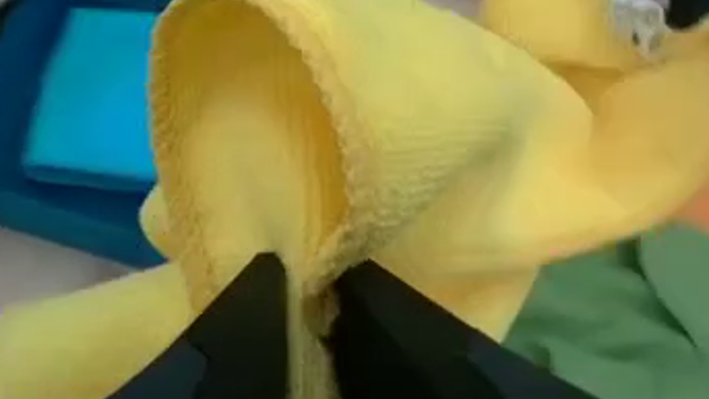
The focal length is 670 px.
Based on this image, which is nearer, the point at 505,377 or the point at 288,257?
the point at 505,377

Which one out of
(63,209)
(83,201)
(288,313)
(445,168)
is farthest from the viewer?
(83,201)

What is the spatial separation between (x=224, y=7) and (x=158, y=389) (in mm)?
70

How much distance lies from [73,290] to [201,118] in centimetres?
35.5

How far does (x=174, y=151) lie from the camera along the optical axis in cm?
12.5

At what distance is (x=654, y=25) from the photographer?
0.20m

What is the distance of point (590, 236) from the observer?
177 millimetres

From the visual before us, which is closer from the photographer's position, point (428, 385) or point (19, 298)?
point (428, 385)

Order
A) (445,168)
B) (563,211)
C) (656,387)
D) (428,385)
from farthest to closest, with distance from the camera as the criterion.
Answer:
(656,387), (563,211), (445,168), (428,385)

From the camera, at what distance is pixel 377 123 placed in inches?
3.84

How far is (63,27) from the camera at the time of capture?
1.639 ft

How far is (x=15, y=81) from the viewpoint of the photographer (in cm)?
45.9

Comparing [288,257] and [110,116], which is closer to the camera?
[288,257]

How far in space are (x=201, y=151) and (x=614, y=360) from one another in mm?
467

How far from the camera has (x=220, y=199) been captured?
0.12 metres

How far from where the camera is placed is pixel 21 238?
0.43 m

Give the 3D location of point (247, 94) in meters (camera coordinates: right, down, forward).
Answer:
(-0.019, -0.019, 0.118)

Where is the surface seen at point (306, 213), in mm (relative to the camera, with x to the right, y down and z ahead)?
(-8, 2, 107)

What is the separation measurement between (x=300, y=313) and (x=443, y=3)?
61.5 centimetres

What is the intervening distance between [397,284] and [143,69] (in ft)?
1.50

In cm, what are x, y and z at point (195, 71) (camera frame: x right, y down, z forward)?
(-3.0, -2.4, 12.0)

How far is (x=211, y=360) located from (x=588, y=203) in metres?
0.14

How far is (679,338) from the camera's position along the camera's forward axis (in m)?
0.53
